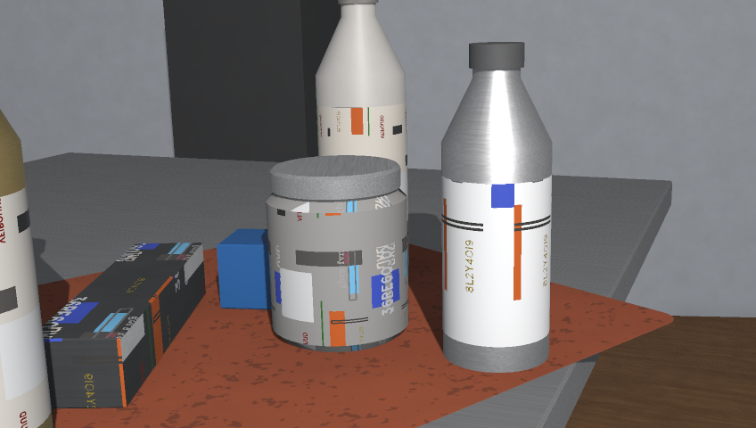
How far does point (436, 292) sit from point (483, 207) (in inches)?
6.87

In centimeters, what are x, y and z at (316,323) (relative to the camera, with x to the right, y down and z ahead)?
(-3.6, 6.4, 53.5)

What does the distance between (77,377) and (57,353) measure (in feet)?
0.05

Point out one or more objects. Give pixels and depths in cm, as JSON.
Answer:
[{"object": "jar", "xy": [338, 252], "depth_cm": 52.3}]

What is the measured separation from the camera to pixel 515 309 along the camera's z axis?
0.50m

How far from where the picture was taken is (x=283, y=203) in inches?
20.99

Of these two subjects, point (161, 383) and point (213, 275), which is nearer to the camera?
point (161, 383)

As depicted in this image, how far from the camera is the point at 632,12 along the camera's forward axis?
2696 mm

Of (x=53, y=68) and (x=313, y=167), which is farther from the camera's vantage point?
(x=53, y=68)

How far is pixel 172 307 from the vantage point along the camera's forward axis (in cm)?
56.7

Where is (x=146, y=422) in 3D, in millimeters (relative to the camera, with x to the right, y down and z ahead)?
(-115, 104, 457)

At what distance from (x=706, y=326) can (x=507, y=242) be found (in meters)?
2.49

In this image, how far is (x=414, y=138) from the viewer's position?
2872 mm

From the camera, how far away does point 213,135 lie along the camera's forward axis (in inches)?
74.65

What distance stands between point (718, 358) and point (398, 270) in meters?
2.22

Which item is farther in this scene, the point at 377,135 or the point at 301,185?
the point at 377,135

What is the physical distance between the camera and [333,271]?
525 millimetres

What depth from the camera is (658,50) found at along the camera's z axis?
270.9 cm
